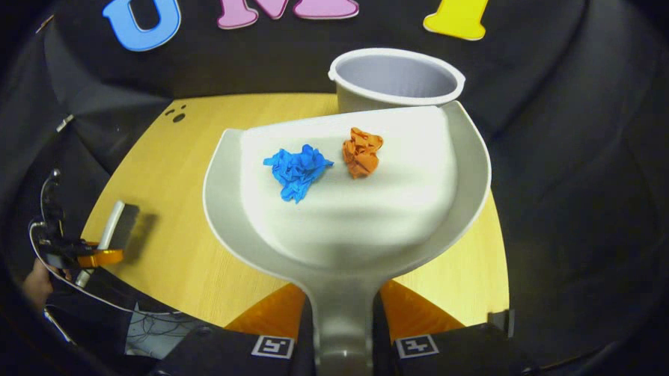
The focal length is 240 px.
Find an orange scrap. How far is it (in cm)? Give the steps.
Location: (359, 149)
Endpoints: (342, 148), (378, 161)
Size in pixels = √((378 - 342)² + (161 - 148)²) = 38 px
Actual size ≈ 2.8 cm
Depth = focal length × actual size / size in pixels = 240 × 2.8 / 38 = 17.7 cm
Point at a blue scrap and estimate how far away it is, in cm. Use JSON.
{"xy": [299, 168], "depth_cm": 17.5}
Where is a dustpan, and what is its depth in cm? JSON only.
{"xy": [369, 226], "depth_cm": 15.5}
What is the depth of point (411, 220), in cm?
14.9
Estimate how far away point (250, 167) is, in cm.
18.7
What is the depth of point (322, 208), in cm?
16.7
